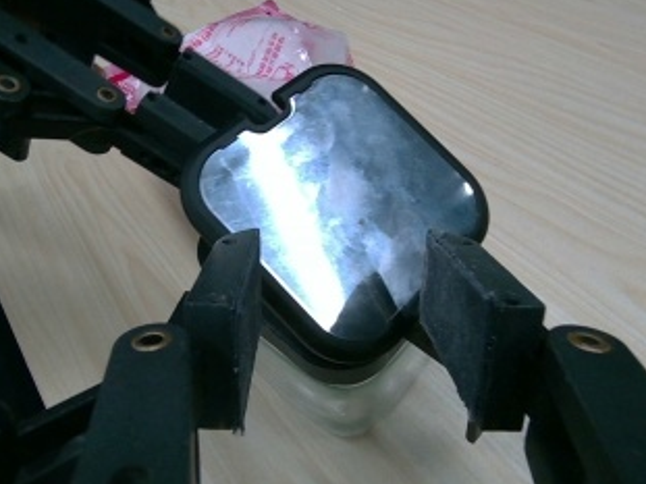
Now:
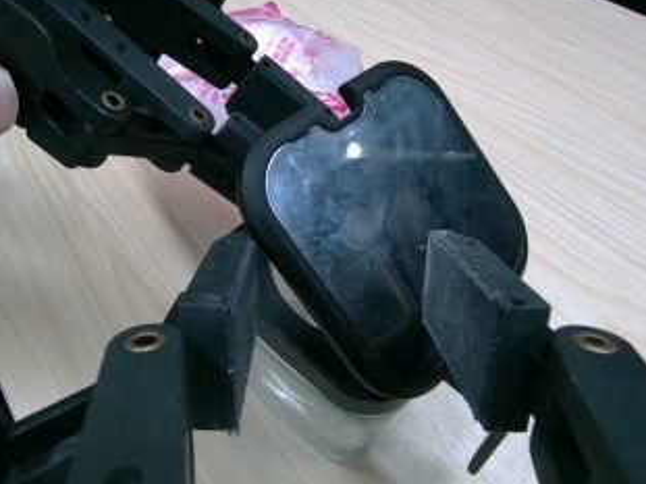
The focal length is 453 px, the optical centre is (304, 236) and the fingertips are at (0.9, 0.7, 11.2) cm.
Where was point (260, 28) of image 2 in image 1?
[253, 26]
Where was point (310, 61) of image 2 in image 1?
[301, 52]
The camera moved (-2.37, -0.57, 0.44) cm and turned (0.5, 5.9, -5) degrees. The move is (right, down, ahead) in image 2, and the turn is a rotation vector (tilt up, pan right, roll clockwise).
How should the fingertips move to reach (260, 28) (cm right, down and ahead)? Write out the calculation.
Same point in image 1: (253, 26)
Lens distortion: small
Corrected for the turn = (253, 26) rotated by (-0.5, -5.9, 5) degrees = (224, 22)
Disparity in x = 224 - 260 = -36 px
Pixels from centre = 224 - 304 = -80 px
Depth = (focal length * move right - pixels from centre * move ahead) / disparity = (453 * (-2.37) - (-80) * 0.44) / (-36) = (-1073.61 - (-35.2)) / (-36) = -1038.41 / (-36) = 28.8 cm
Right of the camera = (x - centre x) * depth / focal length = (260 - 304) * 28.8 / 453 = -2.8 cm
Down from the camera = (y - centre y) * depth / focal length = (28 - 236) * 28.8 / 453 = -13.2 cm
From the fingertips = (right, down, depth) - fingertips = (-2.8, -13.2, 28.8) - (0.9, 0.7, 11.2) = (-3.7, -13.9, 17.6) cm
Would the fingertips close on that exact spot? no
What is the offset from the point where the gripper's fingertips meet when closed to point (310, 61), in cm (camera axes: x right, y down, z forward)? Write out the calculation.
Same point in image 1: (301, 52)
Lens distortion: small
Corrected for the turn = (301, 52) rotated by (-0.5, -5.9, 5) degrees = (270, 54)
Disparity in x = 270 - 310 = -40 px
Pixels from centre = 270 - 304 = -34 px
Depth = (focal length * move right - pixels from centre * move ahead) / disparity = (453 * (-2.37) - (-34) * 0.44) / (-40) = (-1073.61 - (-14.96)) / (-40) = -1058.65 / (-40) = 26.5 cm
Right of the camera = (x - centre x) * depth / focal length = (310 - 304) * 26.5 / 453 = 0.4 cm
Down from the camera = (y - centre y) * depth / focal length = (61 - 236) * 26.5 / 453 = -10.2 cm
From the fingertips = (right, down, depth) - fingertips = (0.4, -10.2, 26.5) - (0.9, 0.7, 11.2) = (-0.5, -10.9, 15.3) cm
Would the fingertips close on that exact spot? no
